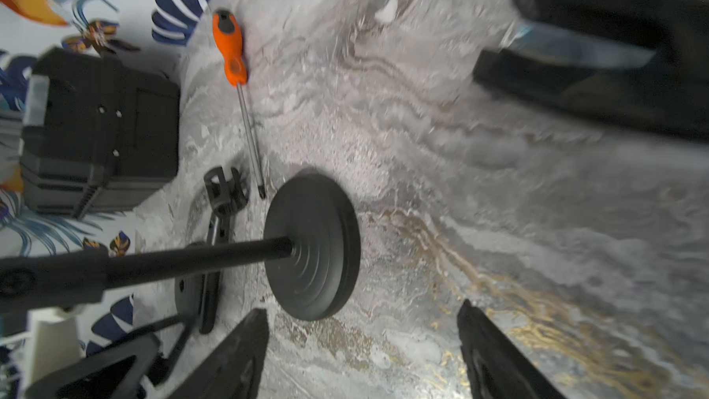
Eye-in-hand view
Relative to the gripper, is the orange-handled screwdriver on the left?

yep

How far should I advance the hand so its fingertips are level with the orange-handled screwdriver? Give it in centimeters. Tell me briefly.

Close to 32 cm.

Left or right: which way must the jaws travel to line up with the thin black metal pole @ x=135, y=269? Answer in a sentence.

The answer is left.

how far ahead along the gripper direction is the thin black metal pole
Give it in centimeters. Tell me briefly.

About 4 cm, forward only.

